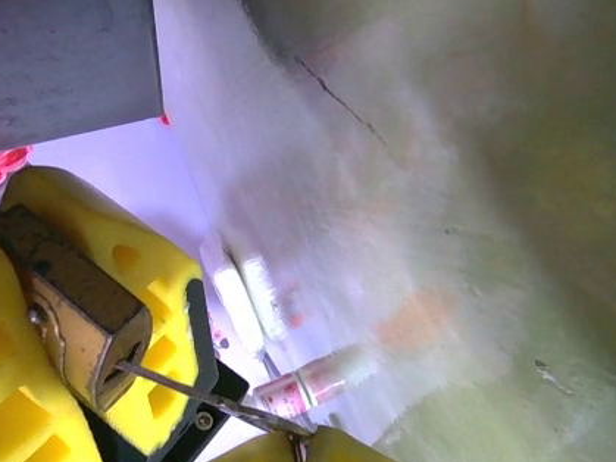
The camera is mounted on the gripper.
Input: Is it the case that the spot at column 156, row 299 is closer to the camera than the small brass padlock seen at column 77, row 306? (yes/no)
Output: No.
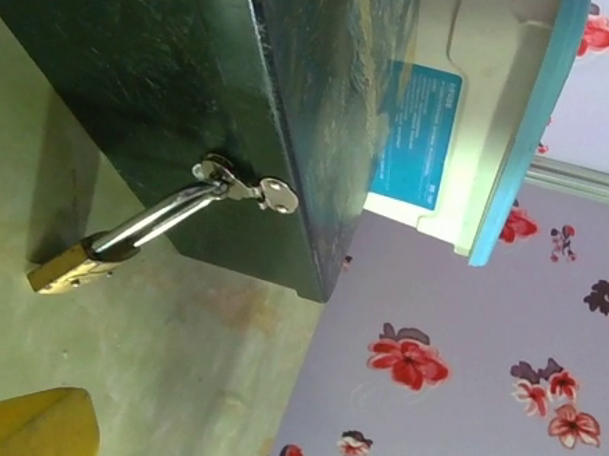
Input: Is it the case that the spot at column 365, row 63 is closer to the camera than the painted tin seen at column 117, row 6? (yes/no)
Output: No.
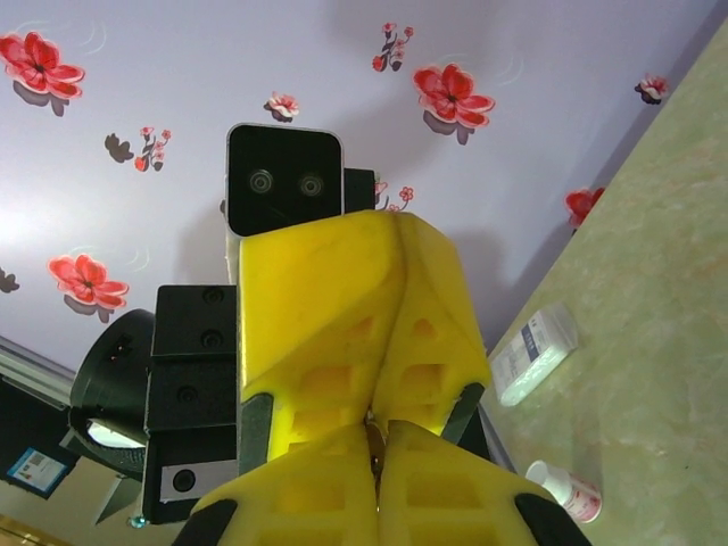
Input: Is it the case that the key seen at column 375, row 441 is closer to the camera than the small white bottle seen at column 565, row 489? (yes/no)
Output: Yes.
